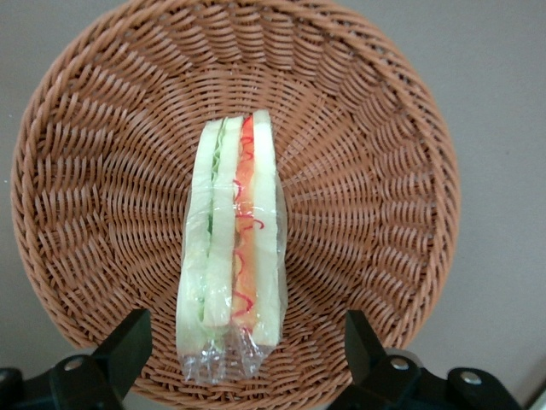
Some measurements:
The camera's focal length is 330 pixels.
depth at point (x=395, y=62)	193 mm.
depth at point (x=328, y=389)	233 mm.
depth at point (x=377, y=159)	247 mm.
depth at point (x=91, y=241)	256 mm.
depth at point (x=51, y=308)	231 mm.
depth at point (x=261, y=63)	237 mm.
